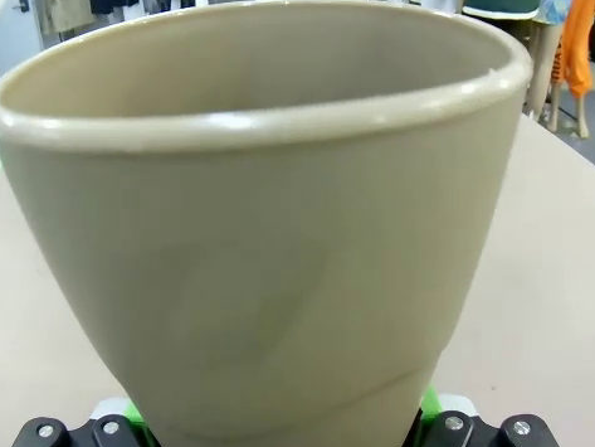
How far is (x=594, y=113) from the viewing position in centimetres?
267.1

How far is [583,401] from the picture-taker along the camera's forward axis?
0.178 meters

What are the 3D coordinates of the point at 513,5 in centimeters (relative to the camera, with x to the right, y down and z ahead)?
(81.2, -81.0, 144.2)

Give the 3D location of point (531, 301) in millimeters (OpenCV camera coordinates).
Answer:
(133, 44, 235)

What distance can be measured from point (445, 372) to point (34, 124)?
0.672 feet

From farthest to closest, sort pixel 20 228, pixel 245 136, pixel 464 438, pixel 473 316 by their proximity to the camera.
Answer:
pixel 20 228
pixel 473 316
pixel 464 438
pixel 245 136

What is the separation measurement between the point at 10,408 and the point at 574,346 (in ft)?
0.970

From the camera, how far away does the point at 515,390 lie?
18.9 centimetres

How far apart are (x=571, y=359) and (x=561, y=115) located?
2911 millimetres

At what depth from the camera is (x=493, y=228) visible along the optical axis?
29.3 cm

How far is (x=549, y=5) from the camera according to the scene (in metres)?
1.597

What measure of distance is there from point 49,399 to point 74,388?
1.5cm

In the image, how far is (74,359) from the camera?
218 mm

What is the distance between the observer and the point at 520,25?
1.633m

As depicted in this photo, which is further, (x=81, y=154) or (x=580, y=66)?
(x=580, y=66)

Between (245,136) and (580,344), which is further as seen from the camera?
(580,344)

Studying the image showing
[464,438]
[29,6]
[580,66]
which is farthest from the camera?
[29,6]

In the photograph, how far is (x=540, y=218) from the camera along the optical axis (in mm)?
300

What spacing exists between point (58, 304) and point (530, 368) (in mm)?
270

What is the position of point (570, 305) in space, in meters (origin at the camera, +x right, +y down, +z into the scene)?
(0.158, 0.047, 0.229)

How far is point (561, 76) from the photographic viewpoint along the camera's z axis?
2195 millimetres

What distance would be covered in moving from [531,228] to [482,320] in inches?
4.01

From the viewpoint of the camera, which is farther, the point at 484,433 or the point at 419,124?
the point at 484,433
